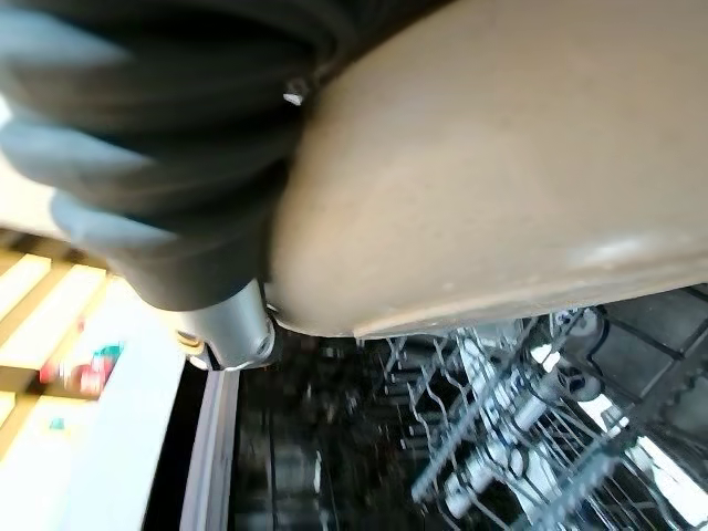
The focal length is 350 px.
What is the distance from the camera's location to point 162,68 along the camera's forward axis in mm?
39

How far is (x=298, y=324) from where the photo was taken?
0.091 metres

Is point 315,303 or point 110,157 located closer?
point 110,157

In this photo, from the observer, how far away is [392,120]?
5.8 centimetres

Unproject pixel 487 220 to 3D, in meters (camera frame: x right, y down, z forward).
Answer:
(0.026, -0.011, 0.062)

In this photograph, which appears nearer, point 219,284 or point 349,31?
point 349,31

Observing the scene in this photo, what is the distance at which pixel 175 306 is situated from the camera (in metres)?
0.069

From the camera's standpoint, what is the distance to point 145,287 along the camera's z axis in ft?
0.207

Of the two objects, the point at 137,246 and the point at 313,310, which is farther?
the point at 313,310

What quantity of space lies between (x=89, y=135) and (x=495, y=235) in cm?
6.2

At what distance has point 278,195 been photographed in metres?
0.065

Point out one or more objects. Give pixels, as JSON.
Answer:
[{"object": "wire tines", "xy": [498, 444]}]

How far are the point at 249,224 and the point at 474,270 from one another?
43 millimetres

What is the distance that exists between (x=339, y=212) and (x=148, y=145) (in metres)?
0.033

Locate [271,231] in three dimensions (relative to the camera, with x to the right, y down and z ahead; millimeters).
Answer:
(-14, -11, 74)

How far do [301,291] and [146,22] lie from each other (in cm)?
5.4

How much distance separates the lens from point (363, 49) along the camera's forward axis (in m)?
0.054

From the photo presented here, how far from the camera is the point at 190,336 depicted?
79 millimetres
